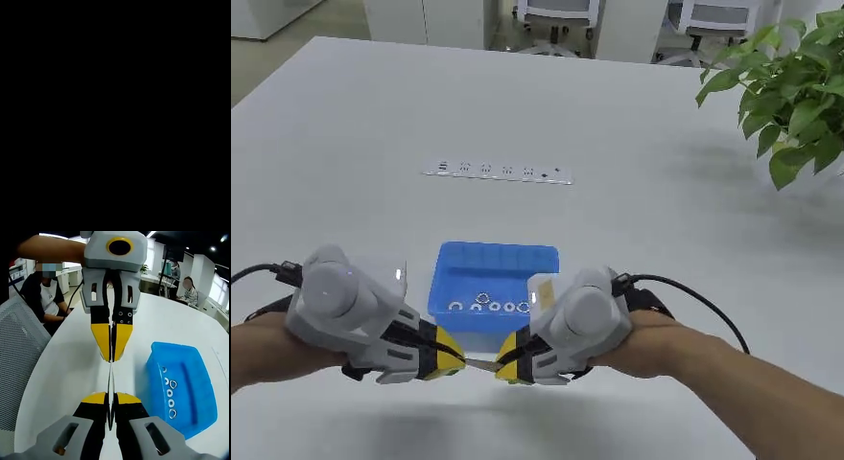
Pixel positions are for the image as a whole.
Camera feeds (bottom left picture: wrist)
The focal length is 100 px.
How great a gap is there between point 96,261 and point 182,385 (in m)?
0.261

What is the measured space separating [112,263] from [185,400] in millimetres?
261

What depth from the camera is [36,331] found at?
0.197 meters

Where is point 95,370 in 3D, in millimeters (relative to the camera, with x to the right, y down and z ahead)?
(-36, 47, 183)

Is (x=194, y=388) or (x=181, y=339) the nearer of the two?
(x=194, y=388)

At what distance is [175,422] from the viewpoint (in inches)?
4.44

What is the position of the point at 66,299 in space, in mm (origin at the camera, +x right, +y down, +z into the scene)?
(-1249, -1230, 2264)

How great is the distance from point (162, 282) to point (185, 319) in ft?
5.520

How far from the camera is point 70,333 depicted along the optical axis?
9.80 inches

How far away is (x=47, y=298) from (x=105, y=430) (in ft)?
2.592

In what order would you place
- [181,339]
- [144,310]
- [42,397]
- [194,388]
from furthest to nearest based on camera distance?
[144,310], [181,339], [194,388], [42,397]

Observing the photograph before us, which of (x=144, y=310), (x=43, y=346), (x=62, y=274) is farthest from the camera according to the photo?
(x=62, y=274)

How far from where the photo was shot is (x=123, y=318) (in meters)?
0.121

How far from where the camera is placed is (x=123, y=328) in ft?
0.394

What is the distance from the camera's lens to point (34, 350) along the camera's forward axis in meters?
0.194

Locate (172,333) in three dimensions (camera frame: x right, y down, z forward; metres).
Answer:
(0.192, -0.039, 0.291)

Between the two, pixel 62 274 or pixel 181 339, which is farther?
pixel 62 274

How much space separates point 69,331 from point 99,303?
176 millimetres

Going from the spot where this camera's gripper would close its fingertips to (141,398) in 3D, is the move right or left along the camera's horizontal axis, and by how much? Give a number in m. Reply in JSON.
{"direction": "right", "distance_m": 0.045}

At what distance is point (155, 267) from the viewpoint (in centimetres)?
277.1

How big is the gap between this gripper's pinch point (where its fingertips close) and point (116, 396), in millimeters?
27

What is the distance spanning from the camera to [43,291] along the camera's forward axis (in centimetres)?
48.7

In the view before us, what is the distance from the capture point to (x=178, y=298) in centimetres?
161.5

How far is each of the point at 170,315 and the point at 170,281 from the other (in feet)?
5.972

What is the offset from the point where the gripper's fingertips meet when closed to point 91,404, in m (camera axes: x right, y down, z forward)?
(-0.021, -0.013, -0.050)

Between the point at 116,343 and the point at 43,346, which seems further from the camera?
the point at 43,346

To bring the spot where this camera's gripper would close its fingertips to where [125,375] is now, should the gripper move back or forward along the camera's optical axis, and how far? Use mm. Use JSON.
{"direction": "forward", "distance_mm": 57}
